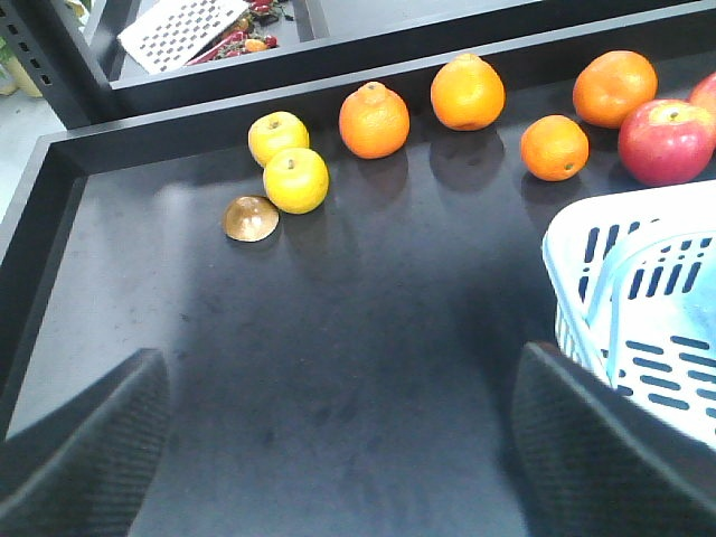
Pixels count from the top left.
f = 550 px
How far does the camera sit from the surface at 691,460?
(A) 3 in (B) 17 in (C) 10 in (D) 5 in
(A) 3 in
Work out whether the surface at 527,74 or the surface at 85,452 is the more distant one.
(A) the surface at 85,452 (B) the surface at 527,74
(B) the surface at 527,74
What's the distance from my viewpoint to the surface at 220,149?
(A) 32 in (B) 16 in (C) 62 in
(A) 32 in
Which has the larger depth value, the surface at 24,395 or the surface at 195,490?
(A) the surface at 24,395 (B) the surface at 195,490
(A) the surface at 24,395
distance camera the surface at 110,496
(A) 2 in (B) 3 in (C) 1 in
(B) 3 in
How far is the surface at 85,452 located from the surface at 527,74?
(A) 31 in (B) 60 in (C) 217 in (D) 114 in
(A) 31 in
